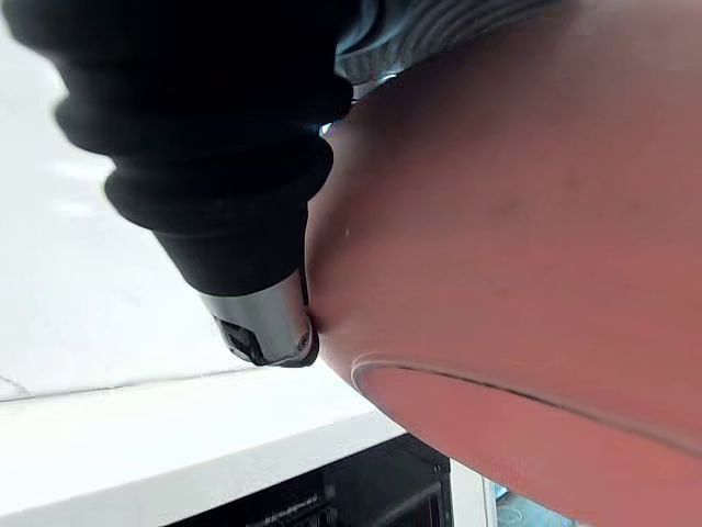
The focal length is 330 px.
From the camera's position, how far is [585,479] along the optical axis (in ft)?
0.26

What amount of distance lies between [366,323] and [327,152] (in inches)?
1.72

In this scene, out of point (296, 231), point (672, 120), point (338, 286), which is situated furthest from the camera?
point (338, 286)

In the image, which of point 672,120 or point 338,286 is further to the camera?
point 338,286

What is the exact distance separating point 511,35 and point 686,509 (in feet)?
0.32

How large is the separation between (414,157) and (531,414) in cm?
6.2

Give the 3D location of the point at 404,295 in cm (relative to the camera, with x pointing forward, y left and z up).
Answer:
(7.5, -1.4, -0.4)

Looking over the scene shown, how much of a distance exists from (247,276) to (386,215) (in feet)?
0.11

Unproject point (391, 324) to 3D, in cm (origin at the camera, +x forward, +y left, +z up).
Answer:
(8.0, -1.2, -1.2)

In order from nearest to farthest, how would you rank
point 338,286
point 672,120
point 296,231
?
point 672,120 < point 296,231 < point 338,286

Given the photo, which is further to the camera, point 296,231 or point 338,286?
point 338,286

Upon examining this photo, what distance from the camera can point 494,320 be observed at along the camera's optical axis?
64 mm

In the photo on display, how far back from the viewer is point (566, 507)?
3.69 inches

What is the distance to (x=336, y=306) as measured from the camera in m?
0.09

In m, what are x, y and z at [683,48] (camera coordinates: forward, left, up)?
(0.042, -0.046, 0.031)

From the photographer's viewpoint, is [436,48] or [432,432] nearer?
[436,48]

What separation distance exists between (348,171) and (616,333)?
0.06 metres

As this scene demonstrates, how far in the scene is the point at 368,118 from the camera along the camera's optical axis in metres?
0.08

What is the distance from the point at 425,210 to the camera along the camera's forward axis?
6.8 cm

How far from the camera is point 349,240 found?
0.08 m

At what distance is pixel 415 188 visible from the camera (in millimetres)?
68

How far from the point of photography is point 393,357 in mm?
84
